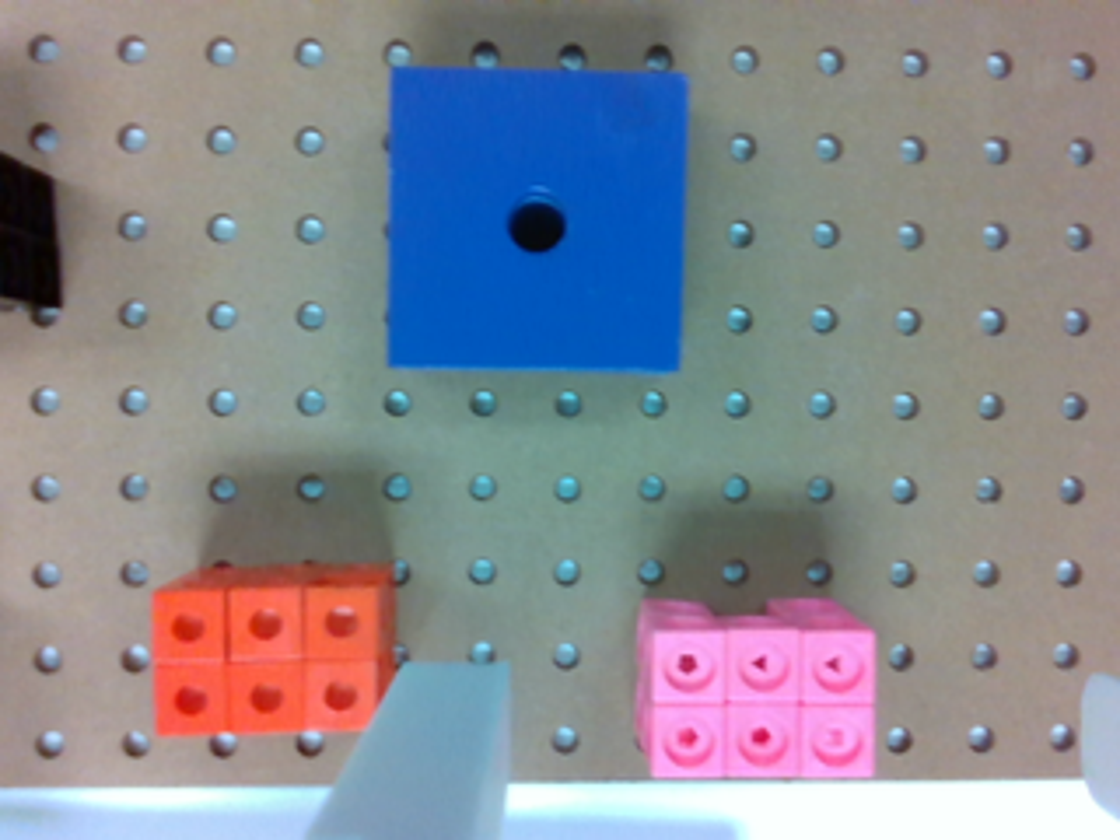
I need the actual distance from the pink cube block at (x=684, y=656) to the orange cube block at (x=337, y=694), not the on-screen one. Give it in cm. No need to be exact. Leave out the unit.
9
